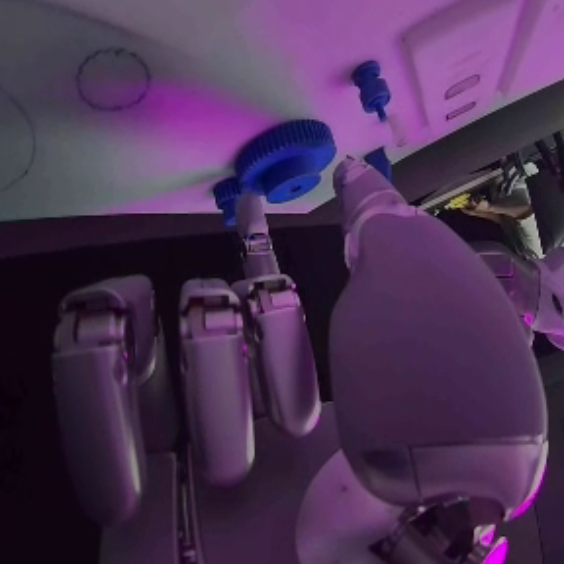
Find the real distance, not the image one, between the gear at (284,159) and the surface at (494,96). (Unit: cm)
16.8 cm
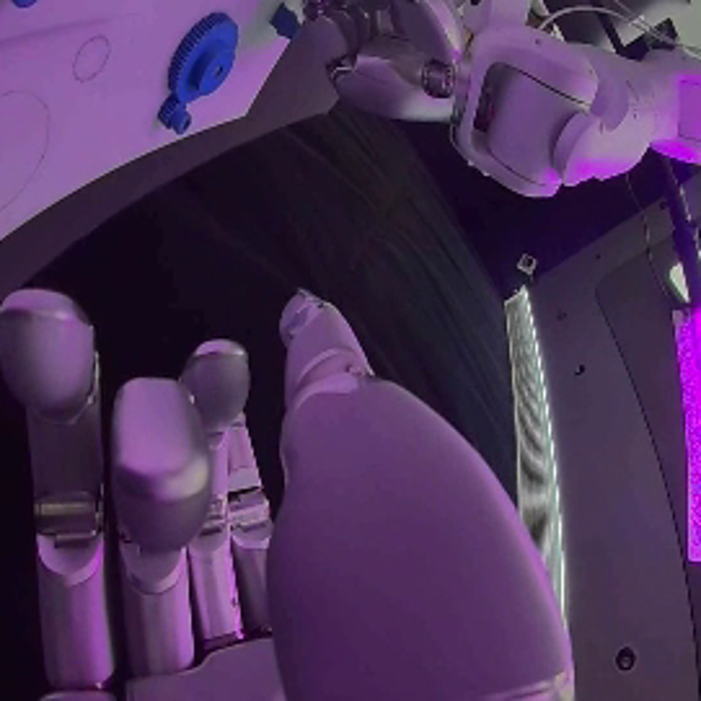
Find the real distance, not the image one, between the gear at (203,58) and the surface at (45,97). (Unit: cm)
11.6 cm
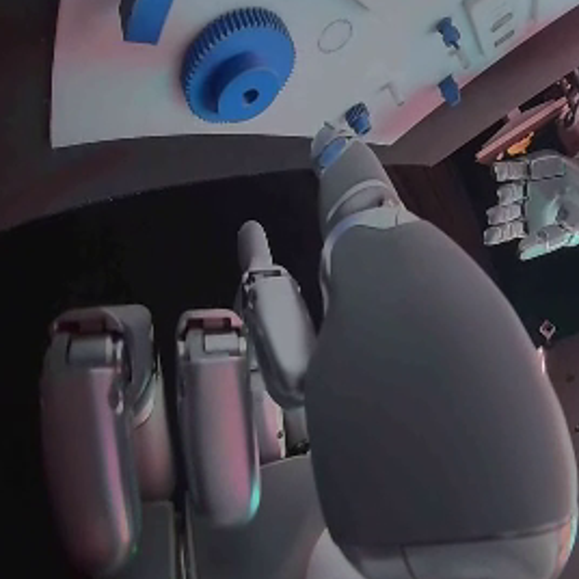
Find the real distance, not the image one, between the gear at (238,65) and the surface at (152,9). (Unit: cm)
5.5 cm
